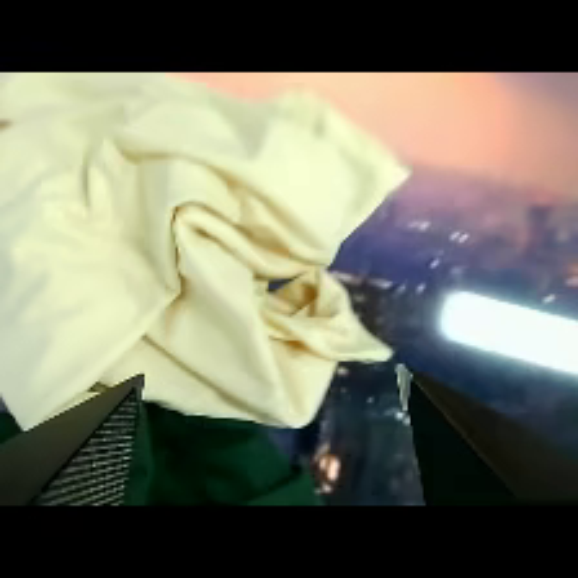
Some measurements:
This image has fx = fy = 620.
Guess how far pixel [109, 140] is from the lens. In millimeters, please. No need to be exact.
375 mm
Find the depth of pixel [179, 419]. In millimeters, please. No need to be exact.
359 mm
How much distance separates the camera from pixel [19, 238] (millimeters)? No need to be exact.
356 mm
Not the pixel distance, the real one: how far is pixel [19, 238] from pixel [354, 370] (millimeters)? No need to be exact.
210 mm
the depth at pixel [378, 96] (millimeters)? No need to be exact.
401 mm
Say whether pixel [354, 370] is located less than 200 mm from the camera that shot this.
No
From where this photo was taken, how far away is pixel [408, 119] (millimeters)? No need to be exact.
398 mm
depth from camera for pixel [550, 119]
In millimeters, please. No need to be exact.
394 mm
